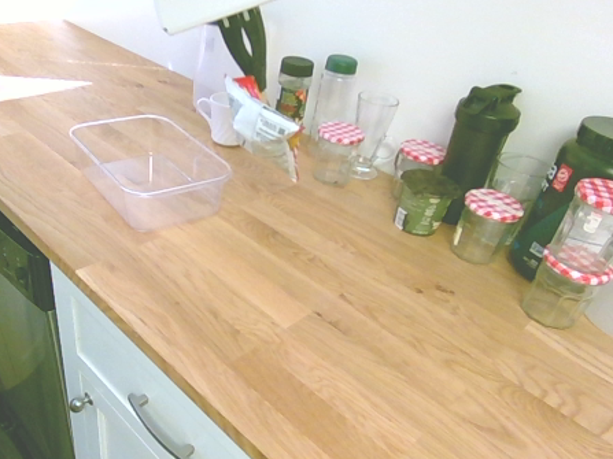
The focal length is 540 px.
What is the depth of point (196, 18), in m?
0.655
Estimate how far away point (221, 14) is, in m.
0.643
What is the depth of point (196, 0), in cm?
64.2
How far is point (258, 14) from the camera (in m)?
0.644
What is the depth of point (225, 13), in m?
0.641
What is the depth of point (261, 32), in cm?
65.9
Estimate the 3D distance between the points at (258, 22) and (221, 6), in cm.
4.8
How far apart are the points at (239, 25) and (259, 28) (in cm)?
2.6
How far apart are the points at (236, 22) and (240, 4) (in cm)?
2.5
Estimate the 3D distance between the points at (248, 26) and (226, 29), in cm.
2.9
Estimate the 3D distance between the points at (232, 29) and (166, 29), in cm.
8.6
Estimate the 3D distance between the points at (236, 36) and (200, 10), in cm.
5.1
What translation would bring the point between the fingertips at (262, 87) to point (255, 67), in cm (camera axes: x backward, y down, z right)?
2.4, -1.6, -1.0
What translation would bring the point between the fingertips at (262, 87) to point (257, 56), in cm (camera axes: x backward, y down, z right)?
3.3, -2.6, -0.9
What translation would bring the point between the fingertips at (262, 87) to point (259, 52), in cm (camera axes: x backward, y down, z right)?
3.6, -2.9, -0.6
